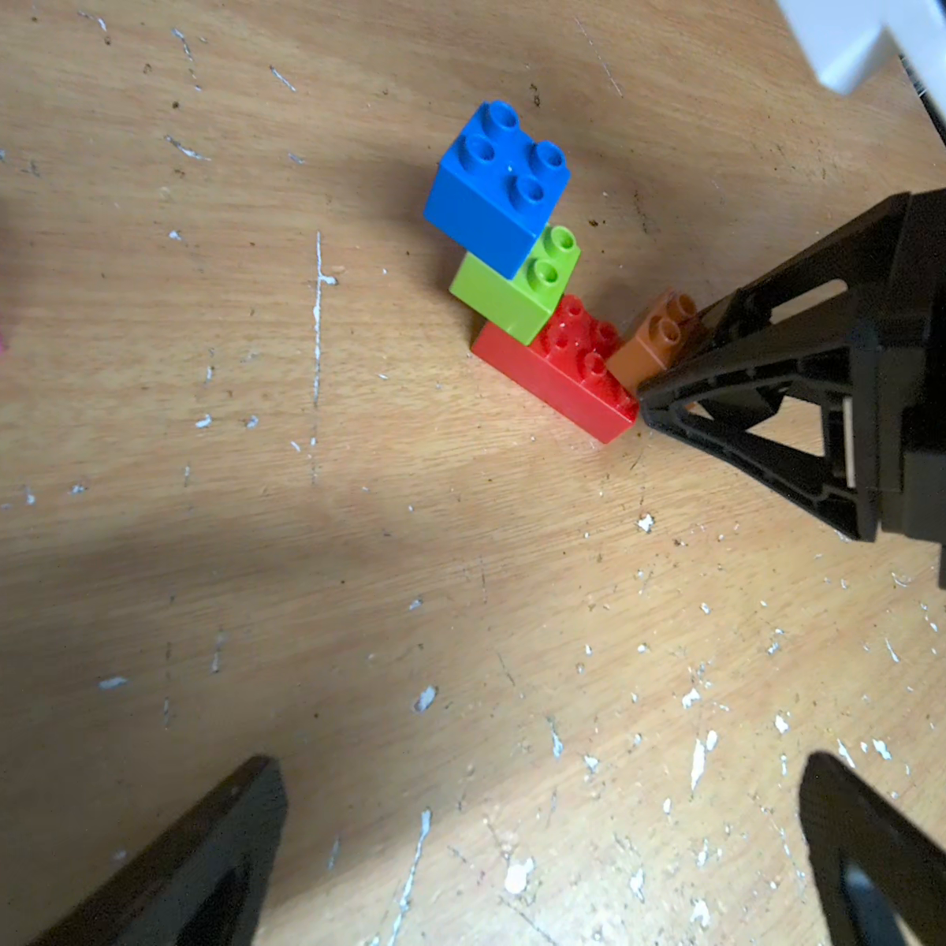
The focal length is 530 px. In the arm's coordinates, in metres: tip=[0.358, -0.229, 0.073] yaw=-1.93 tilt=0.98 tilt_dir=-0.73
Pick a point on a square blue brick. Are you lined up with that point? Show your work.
Square blue brick: at (504, 179)
Where the gripper would land if it went straight down: (419, 761)
Error right in the picture ≈ -0.007 m (measured parallel to the ground, though from here the point appears right of the landing spot)
Error up in the picture ≈ 0.139 m
Picture right, in the arm's axes = (cos(yaw), sin(yaw)) = (cos(-1.93), sin(-1.93)) = (-0.352, -0.936)
Picture up, in the arm's axes = (-sin(yaw), cos(yaw)) = (0.936, -0.352)
Move = error right · picture right + error up · picture up = -0.007 · (-0.352, -0.936) + 0.139 · (0.936, -0.352) = (0.133, -0.042) m
Target = tip + move = (0.358, -0.229) + (0.133, -0.042) = (0.491, -0.271) m
Distance to move = √(0.133² + (-0.042)²) = 0.139 m
Lined up (within 0.02 m)? 0.139 ≥ 0.02, so no
